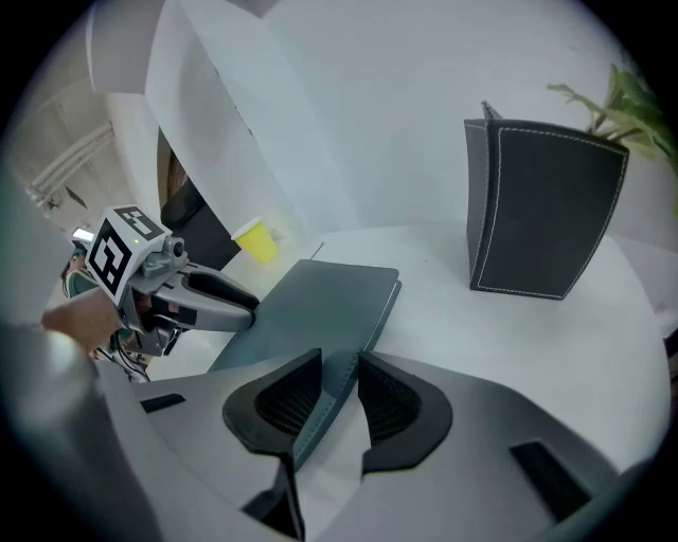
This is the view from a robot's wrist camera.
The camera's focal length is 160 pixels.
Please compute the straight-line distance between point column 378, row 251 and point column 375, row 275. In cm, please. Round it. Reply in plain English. Point column 378, row 251 and point column 375, row 275 sit about 6 cm from each other.
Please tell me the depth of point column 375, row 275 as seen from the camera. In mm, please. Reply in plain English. The distance between the lens and point column 375, row 275 is 144 mm.
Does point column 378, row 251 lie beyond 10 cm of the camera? Yes
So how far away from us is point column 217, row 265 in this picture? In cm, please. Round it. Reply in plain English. The distance from the camera to point column 217, row 265 is 71 cm.
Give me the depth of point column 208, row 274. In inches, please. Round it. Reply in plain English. Seen from the camera, point column 208, row 274 lies at a depth of 7 in.
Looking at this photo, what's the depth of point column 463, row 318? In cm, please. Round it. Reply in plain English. From where the picture was taken, point column 463, row 318 is about 10 cm away.
